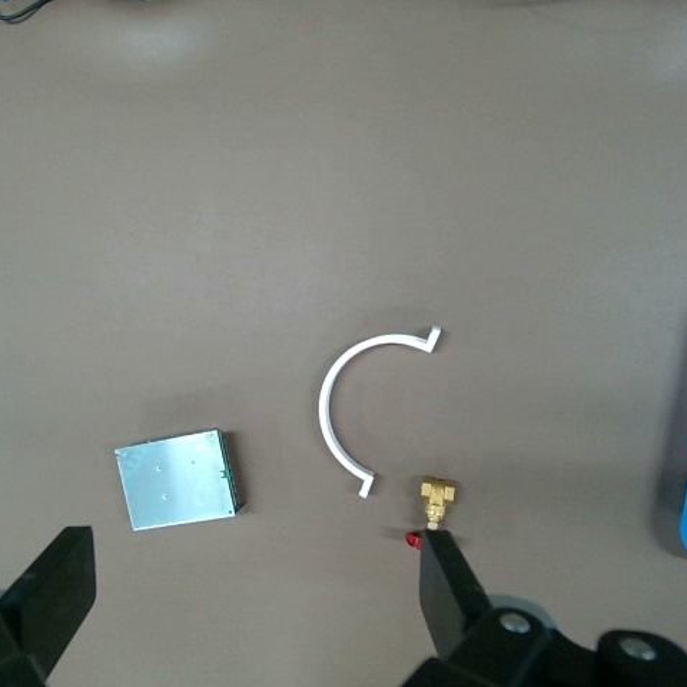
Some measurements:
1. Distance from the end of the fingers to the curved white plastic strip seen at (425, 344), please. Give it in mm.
It measures 444 mm.
